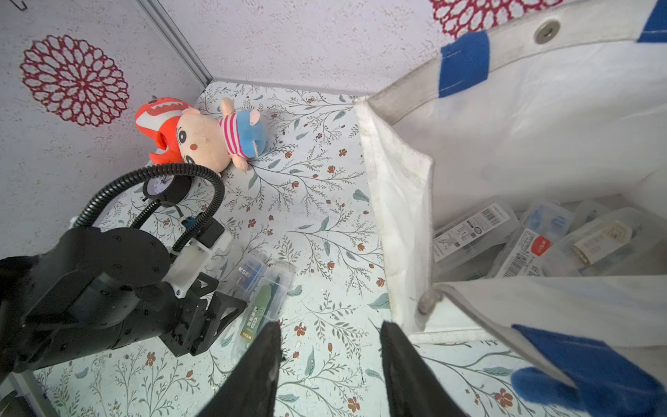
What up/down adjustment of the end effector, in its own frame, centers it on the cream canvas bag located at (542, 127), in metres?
0.048 metres up.
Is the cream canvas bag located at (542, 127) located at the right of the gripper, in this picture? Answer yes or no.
Yes.
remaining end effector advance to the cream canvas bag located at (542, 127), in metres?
0.179 metres.
